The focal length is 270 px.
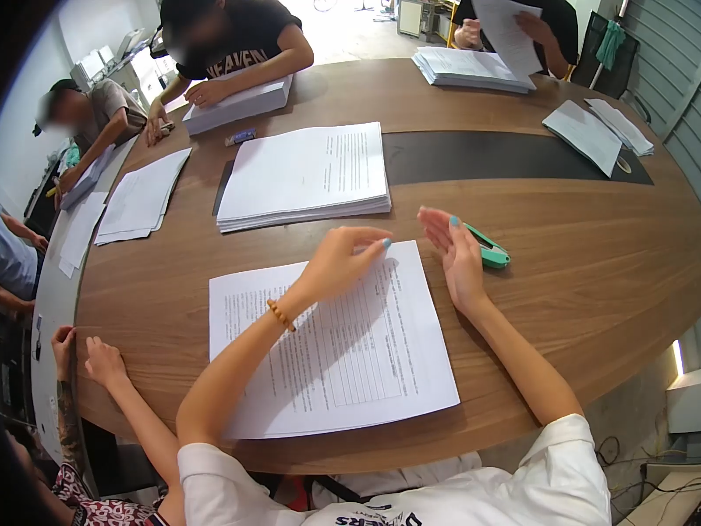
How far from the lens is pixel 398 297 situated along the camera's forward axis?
0.320 metres

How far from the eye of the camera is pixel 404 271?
331mm

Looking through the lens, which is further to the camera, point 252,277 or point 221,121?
point 221,121

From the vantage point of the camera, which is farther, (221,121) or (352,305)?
(221,121)

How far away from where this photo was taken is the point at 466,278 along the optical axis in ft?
0.962

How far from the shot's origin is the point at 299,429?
263 mm

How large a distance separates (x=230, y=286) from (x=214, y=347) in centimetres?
8.6

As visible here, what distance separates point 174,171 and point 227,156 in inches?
5.88

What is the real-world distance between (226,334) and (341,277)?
0.595 ft

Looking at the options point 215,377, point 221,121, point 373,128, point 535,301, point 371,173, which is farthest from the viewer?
point 221,121

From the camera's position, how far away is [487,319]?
0.291 m

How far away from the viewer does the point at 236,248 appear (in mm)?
436

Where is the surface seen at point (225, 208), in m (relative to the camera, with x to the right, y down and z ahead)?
(-0.227, -0.097, 0.445)

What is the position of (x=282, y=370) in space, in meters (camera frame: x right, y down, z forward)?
(-0.084, 0.126, 0.300)

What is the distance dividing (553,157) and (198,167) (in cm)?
82.1

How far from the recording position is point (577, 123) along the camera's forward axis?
1.613 feet

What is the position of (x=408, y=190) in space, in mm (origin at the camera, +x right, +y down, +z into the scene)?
(96, -122, 438)

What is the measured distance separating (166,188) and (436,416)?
0.680 metres

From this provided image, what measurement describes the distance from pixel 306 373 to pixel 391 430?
128 millimetres

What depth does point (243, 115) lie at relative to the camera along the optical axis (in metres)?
0.577

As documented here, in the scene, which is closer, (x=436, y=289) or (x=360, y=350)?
(x=360, y=350)

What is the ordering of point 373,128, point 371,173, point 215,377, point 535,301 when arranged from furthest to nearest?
point 373,128 > point 371,173 > point 535,301 > point 215,377

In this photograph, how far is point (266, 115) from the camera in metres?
0.592
